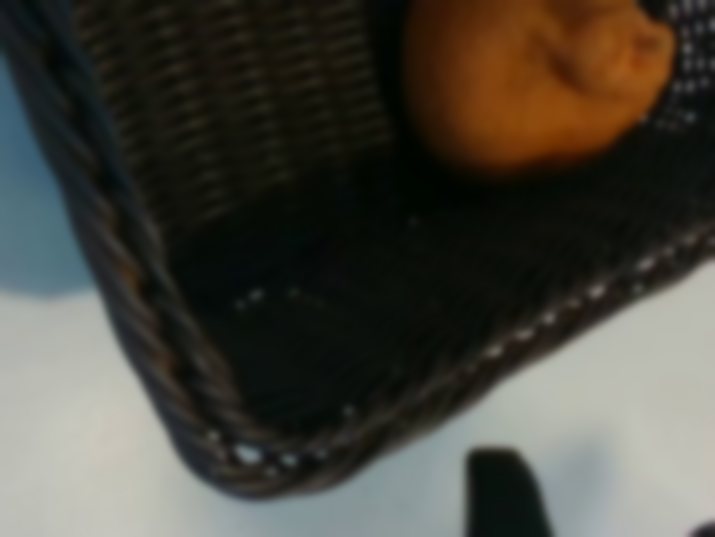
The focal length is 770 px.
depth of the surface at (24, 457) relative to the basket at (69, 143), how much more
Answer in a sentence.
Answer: The additional distance from the camera to the surface at (24, 457), beyond the basket at (69, 143), is 1.9 in.
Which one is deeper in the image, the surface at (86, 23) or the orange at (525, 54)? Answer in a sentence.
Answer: When the orange at (525, 54) and the surface at (86, 23) are compared by camera distance, the farther is the orange at (525, 54).
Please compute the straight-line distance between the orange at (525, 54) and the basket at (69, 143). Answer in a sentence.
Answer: Measured in 3D, the distance from the orange at (525, 54) to the basket at (69, 143) is 4.2 in.
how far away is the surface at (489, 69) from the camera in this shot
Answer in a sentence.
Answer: The estimated depth of the surface at (489, 69) from the camera is 7.0 in.
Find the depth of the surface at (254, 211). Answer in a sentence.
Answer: From the viewpoint of this photo, the surface at (254, 211) is 7.2 in away.
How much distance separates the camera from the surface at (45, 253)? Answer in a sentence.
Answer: The surface at (45, 253) appears at a camera distance of 6.4 in.
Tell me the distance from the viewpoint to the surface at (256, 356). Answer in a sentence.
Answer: The camera is separated from the surface at (256, 356) by 6.5 in.
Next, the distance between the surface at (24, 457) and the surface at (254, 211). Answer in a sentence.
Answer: The actual distance between the surface at (24, 457) and the surface at (254, 211) is close to 2.9 in.
